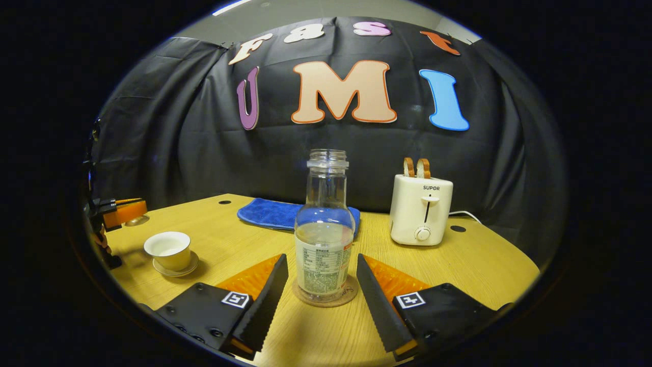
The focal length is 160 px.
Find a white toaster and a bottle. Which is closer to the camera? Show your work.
White toaster: pixel (422, 195), depth ≈ 29.3 cm
Bottle: pixel (324, 222), depth ≈ 14.1 cm
Depths: 14.1 < 29.3
Closer: bottle
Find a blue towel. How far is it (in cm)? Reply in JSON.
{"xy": [266, 213], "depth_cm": 46.3}
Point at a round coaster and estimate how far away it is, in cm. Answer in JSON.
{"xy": [349, 291], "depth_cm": 18.5}
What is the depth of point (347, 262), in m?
0.155
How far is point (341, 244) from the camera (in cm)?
14.0
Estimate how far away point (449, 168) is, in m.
0.453
